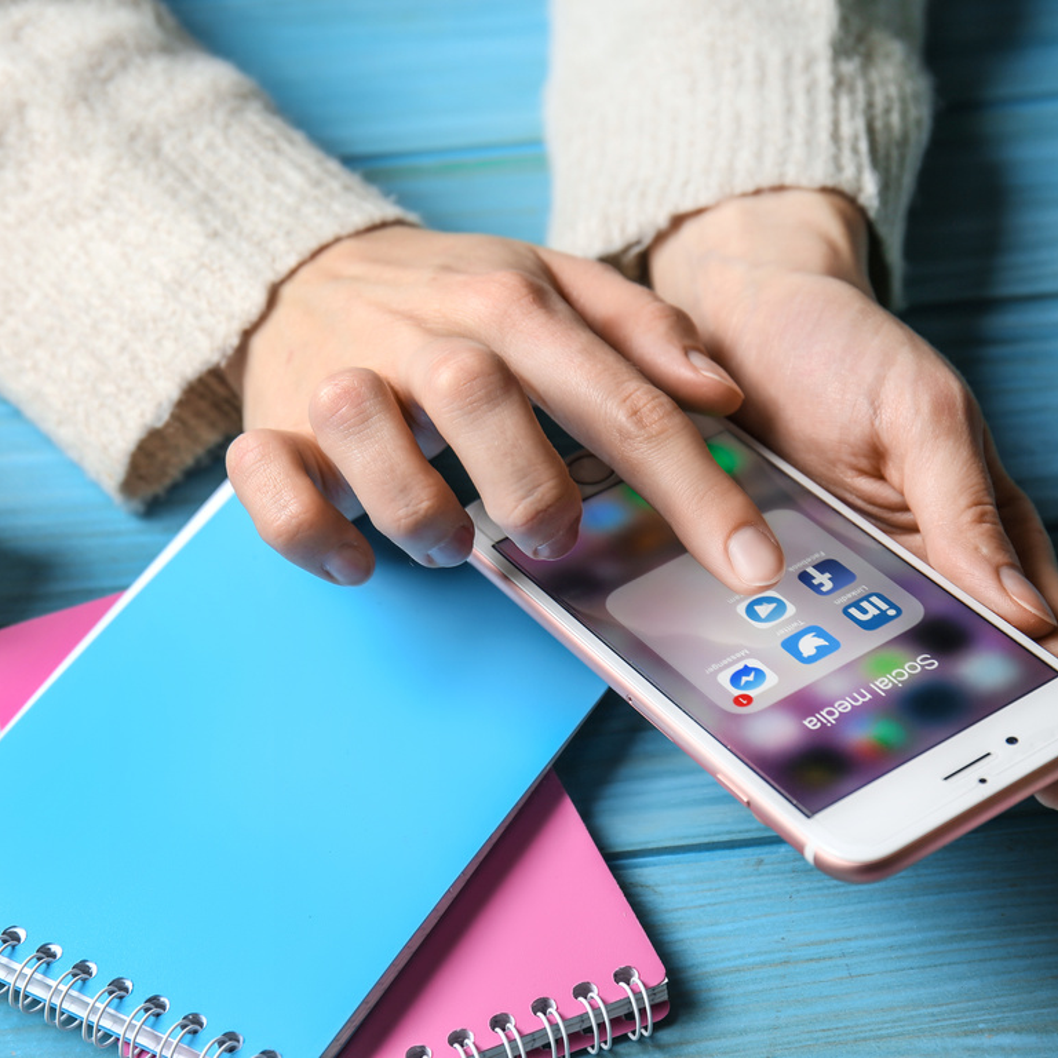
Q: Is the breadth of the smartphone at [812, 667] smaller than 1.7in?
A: Nope
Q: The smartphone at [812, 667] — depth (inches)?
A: 10.5
